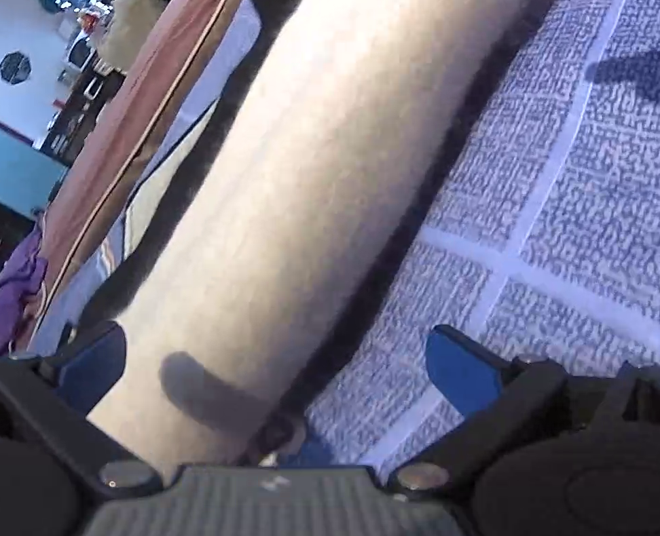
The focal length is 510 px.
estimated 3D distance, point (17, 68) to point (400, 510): 612.0 centimeters
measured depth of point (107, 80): 477.6 centimeters
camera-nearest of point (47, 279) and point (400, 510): Point (400, 510)
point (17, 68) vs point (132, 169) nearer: Point (132, 169)
